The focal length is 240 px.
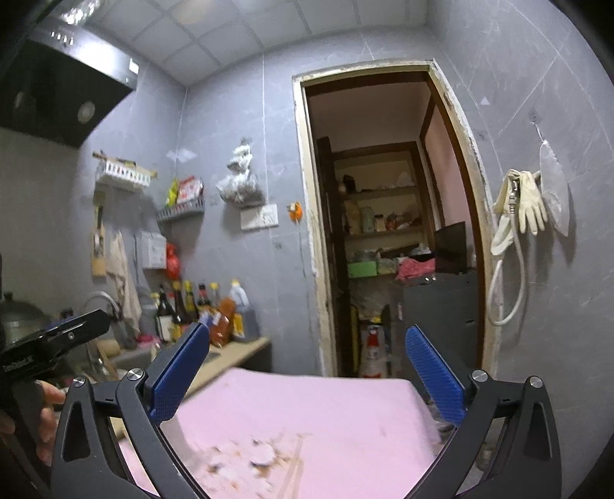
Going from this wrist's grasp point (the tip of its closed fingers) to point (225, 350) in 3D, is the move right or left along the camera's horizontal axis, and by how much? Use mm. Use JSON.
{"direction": "left", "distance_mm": 295}

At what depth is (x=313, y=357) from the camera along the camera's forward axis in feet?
2.954

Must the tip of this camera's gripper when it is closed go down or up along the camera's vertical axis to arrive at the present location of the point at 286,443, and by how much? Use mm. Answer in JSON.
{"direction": "down", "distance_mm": 265}

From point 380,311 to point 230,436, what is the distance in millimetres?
1897

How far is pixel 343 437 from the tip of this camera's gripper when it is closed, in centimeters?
31.2

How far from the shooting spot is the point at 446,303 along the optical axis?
3.537 feet

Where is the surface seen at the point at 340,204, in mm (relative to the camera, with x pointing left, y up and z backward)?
(-344, 487, -2180)

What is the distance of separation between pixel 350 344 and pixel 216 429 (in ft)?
5.163

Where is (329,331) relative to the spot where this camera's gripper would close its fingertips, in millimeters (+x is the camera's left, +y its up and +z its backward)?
(-97, -260, -769)

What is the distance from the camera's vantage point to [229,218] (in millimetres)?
1015

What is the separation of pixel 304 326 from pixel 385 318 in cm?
106.6

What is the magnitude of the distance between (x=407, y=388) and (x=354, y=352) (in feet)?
4.846

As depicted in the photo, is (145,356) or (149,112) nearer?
(145,356)

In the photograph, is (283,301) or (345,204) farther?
(345,204)

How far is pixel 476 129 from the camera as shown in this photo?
2.294ft

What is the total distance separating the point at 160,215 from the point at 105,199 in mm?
328

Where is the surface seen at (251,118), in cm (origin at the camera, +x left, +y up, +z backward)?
(26.3, 68.4, -100.8)

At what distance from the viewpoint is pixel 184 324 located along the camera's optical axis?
846 mm

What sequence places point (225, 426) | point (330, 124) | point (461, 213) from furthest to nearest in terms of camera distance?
1. point (330, 124)
2. point (461, 213)
3. point (225, 426)

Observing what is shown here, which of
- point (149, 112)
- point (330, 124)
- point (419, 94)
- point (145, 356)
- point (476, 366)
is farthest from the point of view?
point (330, 124)

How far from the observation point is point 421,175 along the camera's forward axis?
6.187ft

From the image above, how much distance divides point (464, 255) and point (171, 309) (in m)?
1.502

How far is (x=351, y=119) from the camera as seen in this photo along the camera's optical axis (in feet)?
6.282

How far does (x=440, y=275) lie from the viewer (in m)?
1.320

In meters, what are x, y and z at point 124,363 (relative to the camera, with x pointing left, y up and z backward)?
(0.670, -0.397, -0.616)

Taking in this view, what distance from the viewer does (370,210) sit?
6.968 feet
